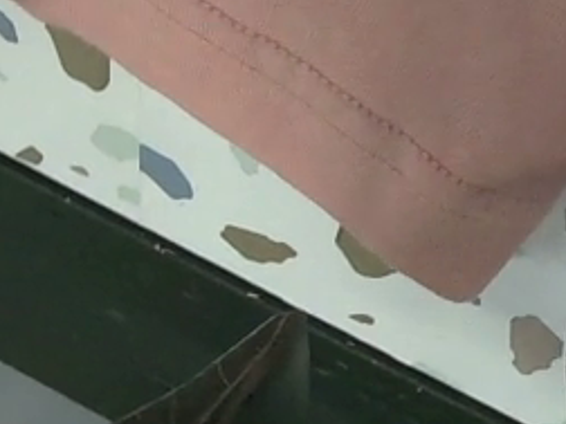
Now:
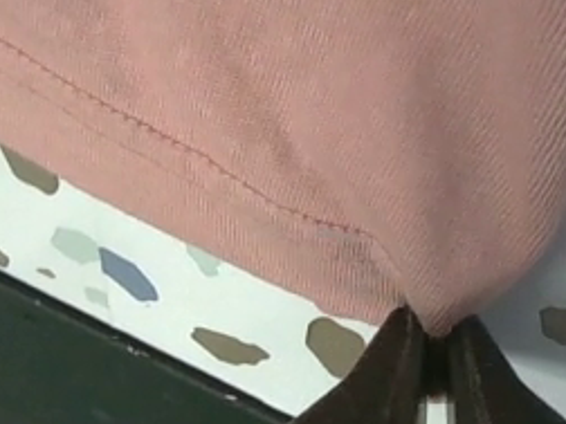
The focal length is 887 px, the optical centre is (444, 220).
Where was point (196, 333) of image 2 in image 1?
[226, 231]
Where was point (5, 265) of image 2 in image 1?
[37, 163]
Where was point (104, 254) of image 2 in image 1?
[144, 151]
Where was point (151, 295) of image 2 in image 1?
[186, 192]
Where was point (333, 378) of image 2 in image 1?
[361, 279]
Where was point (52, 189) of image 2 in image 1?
[102, 85]
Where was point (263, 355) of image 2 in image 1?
[291, 253]
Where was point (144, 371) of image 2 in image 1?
[168, 269]
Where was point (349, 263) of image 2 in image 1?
[396, 158]
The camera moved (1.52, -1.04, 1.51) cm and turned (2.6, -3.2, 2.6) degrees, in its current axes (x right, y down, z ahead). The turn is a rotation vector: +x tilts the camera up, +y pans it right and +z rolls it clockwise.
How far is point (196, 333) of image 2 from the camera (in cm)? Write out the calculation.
Match in image 1: (226, 231)
Lens distortion: small
With the camera's turn undone = (226, 231) rotated by (-2.6, 3.2, -2.6) degrees = (279, 280)
Shift in x = 279 - 196 = 83 px
Pixels from centre = 279 - 444 = -165 px
Depth = (focal length * move right - pixels from centre * move ahead) / shift = (887 * 1.52 - (-165) * 1.51) / 83 = (1348.24 - (-249.15)) / 83 = 1597.39 / 83 = 19.2 cm
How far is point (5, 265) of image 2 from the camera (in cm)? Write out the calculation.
Match in image 1: (37, 163)
Lens distortion: small
With the camera's turn undone = (37, 163) rotated by (-2.6, 3.2, -2.6) degrees = (95, 221)
Shift in x = 95 - 5 = 90 px
Pixels from centre = 95 - 444 = -349 px
Depth = (focal length * move right - pixels from centre * move ahead) / shift = (887 * 1.52 - (-349) * 1.51) / 90 = (1348.24 - (-526.99)) / 90 = 1875.23 / 90 = 20.8 cm
